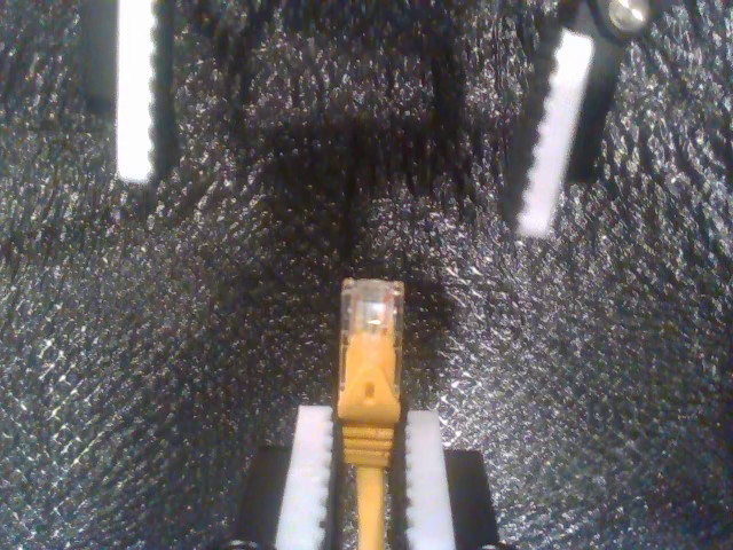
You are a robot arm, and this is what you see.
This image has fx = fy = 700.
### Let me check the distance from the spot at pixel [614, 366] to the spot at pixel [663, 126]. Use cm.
roughly 13.4 centimetres

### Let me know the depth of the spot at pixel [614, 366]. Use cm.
roughly 38.2 centimetres

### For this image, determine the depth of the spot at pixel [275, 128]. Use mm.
roughly 385 millimetres

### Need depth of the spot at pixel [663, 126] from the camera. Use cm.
roughly 38.4 centimetres

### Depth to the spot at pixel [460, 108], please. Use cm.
roughly 38.5 centimetres

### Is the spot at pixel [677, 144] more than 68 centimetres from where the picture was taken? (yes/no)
no

